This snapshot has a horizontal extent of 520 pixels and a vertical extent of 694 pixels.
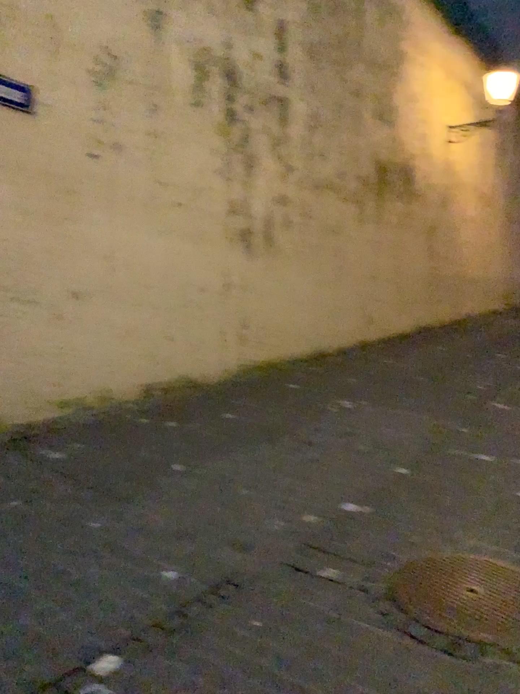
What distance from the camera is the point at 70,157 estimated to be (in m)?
4.69

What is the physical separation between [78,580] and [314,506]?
57.5 inches

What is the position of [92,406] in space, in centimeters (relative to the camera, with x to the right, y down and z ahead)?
(-143, 57, 494)

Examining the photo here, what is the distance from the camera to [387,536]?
3131 millimetres

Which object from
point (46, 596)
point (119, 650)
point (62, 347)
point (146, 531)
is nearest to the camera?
point (119, 650)

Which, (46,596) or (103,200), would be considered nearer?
(46,596)

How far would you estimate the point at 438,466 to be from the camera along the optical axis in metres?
4.23

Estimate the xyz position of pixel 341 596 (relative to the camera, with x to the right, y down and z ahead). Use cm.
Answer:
(36, 113, 255)

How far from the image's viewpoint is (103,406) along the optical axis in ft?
16.3

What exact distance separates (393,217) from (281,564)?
281cm

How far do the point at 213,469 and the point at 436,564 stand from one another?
1660 millimetres

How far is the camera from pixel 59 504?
3336mm

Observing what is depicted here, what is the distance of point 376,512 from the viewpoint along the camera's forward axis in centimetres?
344

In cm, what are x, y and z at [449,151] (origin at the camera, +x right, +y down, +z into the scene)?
(134, -132, 406)

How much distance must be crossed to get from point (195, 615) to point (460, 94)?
395cm

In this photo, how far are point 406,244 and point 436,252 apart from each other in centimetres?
52

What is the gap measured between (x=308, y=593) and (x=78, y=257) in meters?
3.33

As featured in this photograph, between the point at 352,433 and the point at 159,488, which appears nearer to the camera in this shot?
the point at 159,488

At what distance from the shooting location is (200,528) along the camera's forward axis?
316cm

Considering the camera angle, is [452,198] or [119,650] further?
[452,198]

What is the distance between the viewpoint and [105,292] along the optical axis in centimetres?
494

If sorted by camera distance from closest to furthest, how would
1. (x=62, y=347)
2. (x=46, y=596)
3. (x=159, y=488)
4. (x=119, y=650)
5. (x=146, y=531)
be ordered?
(x=119, y=650) → (x=46, y=596) → (x=146, y=531) → (x=159, y=488) → (x=62, y=347)

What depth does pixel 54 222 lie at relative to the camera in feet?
15.2
